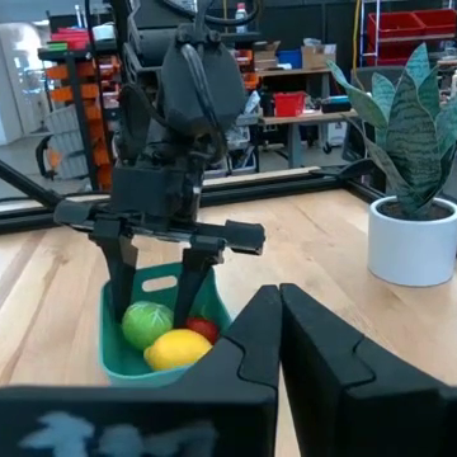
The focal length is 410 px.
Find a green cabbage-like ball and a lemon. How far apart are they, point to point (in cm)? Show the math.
Green cabbage-like ball: at (149, 316), depth ≈ 34.4 cm
Lemon: at (179, 347), depth ≈ 30.9 cm
Difference in the image plane ≈ 3.4 cm
Depth difference = 34.4 - 30.9 = 3.5 cm
Total distance = √(difference in the image plane² + depth difference²) = √(3.4² + 3.5²) = 4.9 cm
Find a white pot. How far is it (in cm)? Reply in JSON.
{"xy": [410, 245], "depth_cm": 42.6}
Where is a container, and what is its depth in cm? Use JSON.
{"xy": [290, 102], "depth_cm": 229.5}
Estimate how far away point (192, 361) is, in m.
0.299
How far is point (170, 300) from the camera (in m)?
0.396
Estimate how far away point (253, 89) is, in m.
2.194
